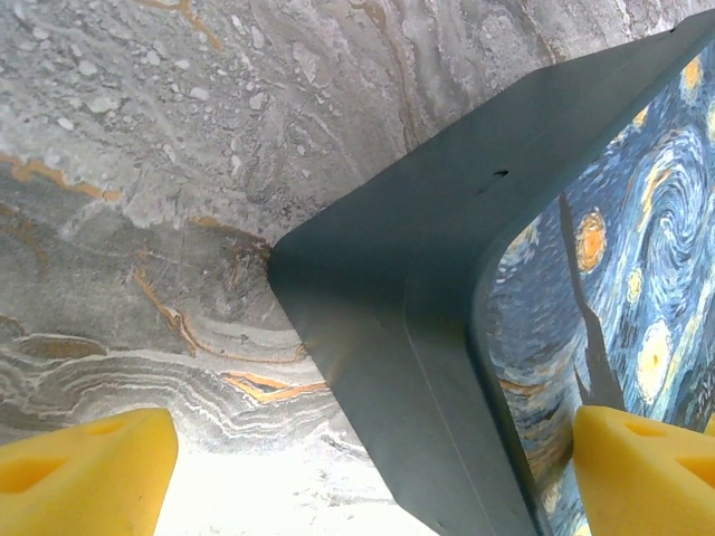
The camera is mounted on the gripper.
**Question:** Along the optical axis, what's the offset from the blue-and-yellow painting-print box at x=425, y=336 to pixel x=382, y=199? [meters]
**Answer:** ~0.041 metres

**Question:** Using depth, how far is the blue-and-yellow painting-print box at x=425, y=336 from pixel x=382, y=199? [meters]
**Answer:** ~0.051 metres

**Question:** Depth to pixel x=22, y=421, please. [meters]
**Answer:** ~0.094 metres

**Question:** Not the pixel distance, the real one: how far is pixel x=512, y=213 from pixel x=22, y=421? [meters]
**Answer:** ~0.110 metres

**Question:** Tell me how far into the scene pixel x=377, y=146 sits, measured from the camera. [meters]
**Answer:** ~0.149 metres

